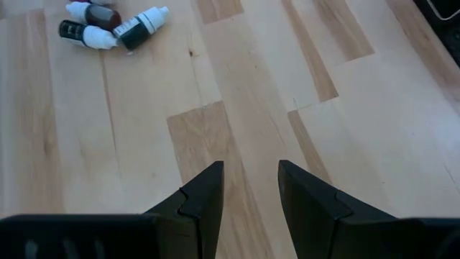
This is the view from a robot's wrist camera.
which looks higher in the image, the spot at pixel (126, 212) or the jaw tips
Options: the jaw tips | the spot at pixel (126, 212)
the jaw tips
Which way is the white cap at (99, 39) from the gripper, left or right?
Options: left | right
left
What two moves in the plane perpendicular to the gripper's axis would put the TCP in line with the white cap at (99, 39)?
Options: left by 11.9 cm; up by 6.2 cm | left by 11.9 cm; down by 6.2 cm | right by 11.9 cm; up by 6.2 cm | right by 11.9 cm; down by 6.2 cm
left by 11.9 cm; up by 6.2 cm
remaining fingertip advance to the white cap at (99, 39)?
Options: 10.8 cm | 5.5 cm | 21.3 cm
10.8 cm
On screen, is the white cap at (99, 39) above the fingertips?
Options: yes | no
yes
